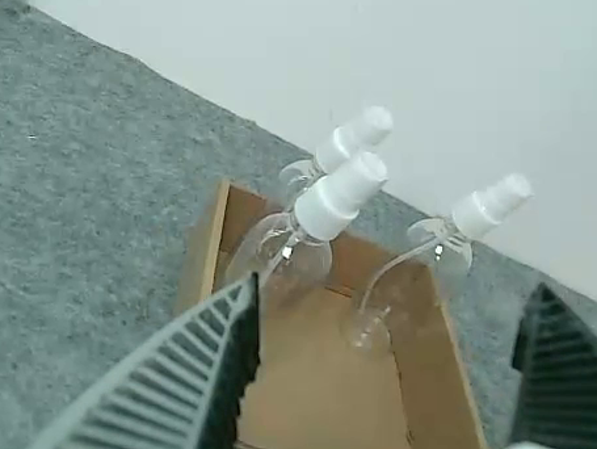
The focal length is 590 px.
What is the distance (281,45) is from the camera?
474 mm

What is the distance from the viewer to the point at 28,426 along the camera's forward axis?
250 mm

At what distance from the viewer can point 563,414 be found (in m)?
0.088

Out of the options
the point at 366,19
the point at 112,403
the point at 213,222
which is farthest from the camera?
the point at 366,19

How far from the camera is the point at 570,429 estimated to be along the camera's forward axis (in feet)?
0.279

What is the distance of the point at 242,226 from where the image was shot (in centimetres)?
35.4

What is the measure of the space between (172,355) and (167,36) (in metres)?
0.427

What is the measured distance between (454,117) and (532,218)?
134mm

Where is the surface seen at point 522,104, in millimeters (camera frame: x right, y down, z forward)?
(184, -99, 477)

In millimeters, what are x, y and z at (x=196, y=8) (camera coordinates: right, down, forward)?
(-80, -170, 465)

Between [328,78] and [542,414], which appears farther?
[328,78]

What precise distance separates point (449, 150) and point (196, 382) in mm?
451

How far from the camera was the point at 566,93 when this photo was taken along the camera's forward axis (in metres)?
0.469

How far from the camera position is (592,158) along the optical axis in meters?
0.500

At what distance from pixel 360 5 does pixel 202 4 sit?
123 millimetres

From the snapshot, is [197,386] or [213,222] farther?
[213,222]

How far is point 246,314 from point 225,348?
13 mm

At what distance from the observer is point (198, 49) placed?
0.484 m

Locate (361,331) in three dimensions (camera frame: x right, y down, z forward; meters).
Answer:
(0.041, 0.070, 0.390)

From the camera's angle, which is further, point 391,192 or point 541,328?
point 391,192

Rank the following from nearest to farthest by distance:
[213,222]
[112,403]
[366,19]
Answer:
[112,403] < [213,222] < [366,19]

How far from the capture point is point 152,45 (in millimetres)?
487

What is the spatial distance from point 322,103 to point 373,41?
0.069 meters
